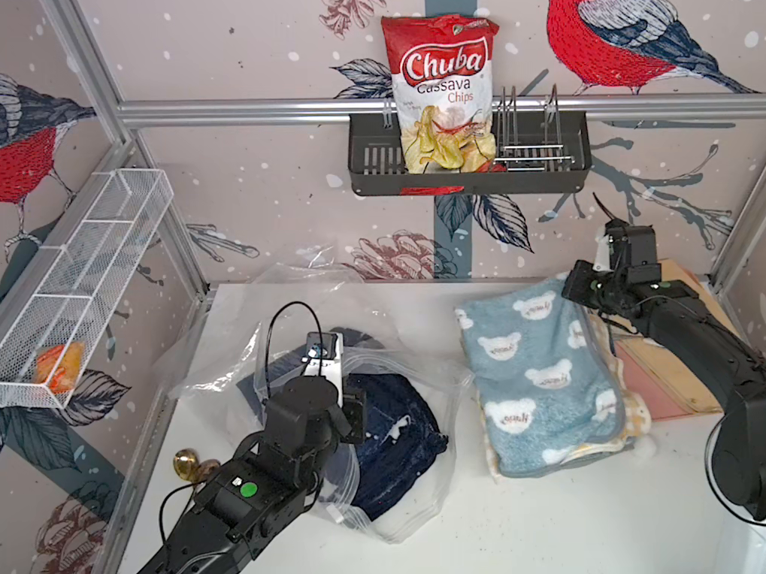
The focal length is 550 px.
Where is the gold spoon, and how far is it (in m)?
(182, 460), 0.942 m
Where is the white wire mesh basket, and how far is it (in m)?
(45, 342), 0.732 m
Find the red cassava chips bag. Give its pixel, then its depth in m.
(440, 64), 0.831 m
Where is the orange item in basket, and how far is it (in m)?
(59, 368), 0.673 m
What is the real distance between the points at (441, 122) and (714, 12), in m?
0.47
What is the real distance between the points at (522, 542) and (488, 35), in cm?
78.0
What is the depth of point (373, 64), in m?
0.93
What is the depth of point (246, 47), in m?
0.90
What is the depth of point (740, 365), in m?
0.58
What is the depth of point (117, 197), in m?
0.92
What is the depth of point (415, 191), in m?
0.92
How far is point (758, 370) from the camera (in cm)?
56.5
